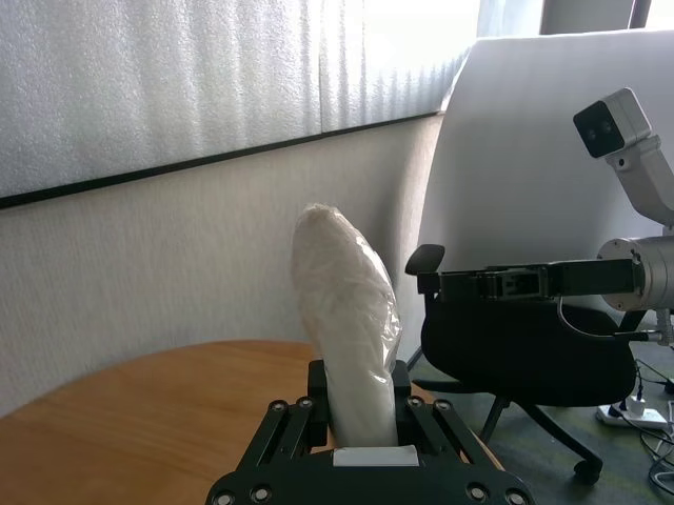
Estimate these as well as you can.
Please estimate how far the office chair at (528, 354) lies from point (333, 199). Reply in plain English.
The distance separating the office chair at (528, 354) and point (333, 199) is roughly 24.2 inches.
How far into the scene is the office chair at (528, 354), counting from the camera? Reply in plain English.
In camera coordinates, the office chair at (528, 354) has a depth of 40.2 inches.
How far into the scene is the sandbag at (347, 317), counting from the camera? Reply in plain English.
In this image, the depth of the sandbag at (347, 317) is roughly 6.3 inches.
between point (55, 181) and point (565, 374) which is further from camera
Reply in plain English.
Comparing point (55, 181) with point (565, 374), the object at greater depth is point (565, 374).
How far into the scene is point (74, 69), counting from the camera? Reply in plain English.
Seen from the camera, point (74, 69) lies at a depth of 17.5 inches.
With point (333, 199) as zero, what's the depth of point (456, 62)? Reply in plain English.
The difference in camera distance, point (456, 62) minus point (333, 199), is 17.1 inches.
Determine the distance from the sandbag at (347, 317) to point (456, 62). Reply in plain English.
A string stretched from the sandbag at (347, 317) to point (456, 62) would measure 58.8 inches.
